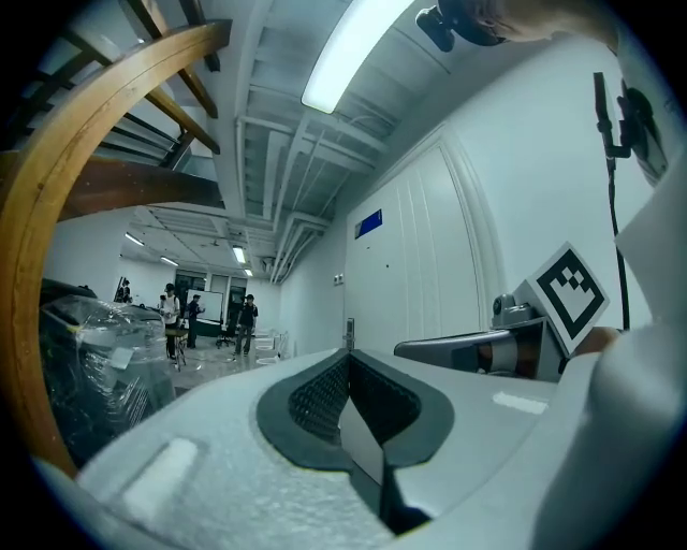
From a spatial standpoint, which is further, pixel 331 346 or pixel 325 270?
pixel 325 270

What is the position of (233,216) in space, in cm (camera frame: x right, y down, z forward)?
(-149.3, -73.6, 185.4)

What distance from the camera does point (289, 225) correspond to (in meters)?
1.91

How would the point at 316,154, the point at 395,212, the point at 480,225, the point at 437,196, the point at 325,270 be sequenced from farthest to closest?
the point at 325,270 → the point at 316,154 → the point at 395,212 → the point at 437,196 → the point at 480,225

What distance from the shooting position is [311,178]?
1.38m

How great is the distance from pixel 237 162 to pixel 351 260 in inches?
49.91

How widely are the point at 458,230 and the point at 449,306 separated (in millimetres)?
296

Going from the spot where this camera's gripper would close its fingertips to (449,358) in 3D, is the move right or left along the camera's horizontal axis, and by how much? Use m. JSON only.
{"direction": "right", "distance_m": 0.067}

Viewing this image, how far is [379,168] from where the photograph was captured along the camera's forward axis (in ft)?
3.64

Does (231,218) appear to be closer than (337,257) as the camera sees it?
No

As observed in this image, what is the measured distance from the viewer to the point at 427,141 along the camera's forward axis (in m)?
0.69

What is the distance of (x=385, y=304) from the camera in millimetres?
834

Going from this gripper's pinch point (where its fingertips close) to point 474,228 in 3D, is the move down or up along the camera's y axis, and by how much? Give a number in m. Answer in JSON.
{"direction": "up", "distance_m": 0.210}

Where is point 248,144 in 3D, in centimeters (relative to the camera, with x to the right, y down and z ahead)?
(-87.1, -114.5, 110.7)

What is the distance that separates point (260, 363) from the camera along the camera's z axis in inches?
102.42

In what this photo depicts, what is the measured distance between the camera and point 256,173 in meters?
1.47

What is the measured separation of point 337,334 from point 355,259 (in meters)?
0.69

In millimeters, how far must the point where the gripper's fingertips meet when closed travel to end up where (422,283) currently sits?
644

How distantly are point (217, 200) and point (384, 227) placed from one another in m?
1.76

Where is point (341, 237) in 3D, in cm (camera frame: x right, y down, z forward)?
(-3.4, -32.8, 155.9)

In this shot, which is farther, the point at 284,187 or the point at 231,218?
the point at 231,218

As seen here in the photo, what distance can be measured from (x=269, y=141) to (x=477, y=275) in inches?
55.88

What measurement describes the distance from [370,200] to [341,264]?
0.63 meters

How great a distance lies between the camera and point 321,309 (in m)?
1.77

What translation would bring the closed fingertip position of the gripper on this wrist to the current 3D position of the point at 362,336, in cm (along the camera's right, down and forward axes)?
(9.6, 34.9, 84.3)

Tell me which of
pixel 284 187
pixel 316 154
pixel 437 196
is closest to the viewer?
pixel 437 196

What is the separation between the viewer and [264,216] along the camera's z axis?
5.981ft
